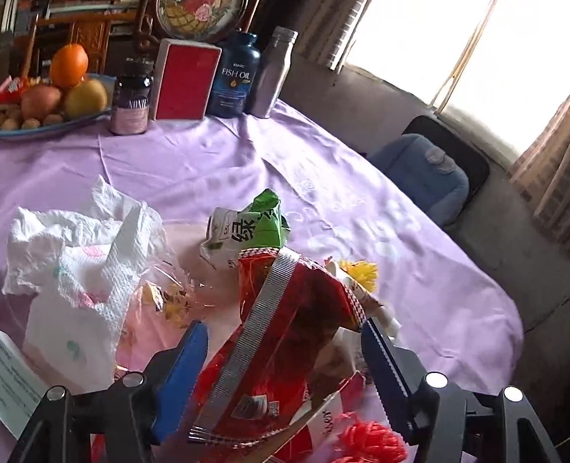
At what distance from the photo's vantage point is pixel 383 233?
391 mm

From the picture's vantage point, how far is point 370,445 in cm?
12.9

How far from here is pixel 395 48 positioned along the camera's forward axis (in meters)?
1.077

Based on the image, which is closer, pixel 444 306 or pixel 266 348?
pixel 266 348

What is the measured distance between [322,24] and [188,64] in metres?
1.078

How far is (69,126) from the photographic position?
31.4 cm

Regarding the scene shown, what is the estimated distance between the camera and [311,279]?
13.5cm

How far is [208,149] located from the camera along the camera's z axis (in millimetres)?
407

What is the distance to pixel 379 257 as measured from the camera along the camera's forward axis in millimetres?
342

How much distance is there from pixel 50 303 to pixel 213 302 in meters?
0.127

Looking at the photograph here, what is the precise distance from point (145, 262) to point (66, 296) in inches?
2.05

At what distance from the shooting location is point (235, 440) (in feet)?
0.361

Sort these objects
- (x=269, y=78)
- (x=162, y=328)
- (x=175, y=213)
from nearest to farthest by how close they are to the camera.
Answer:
(x=162, y=328) → (x=175, y=213) → (x=269, y=78)

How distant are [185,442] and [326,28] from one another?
151.7 centimetres

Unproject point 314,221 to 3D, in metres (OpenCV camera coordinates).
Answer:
(0.036, -0.012, 0.349)

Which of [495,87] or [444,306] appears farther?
[495,87]

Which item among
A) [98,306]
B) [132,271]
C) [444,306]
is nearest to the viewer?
[98,306]

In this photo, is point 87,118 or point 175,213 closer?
point 175,213

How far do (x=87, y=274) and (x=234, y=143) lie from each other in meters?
0.364

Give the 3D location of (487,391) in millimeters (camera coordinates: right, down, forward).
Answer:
(220, 167, 210)

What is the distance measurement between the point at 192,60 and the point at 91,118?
0.622ft

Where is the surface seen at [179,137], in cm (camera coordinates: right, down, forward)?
(-16.3, -14.9, 40.4)

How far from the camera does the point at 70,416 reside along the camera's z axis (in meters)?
0.050
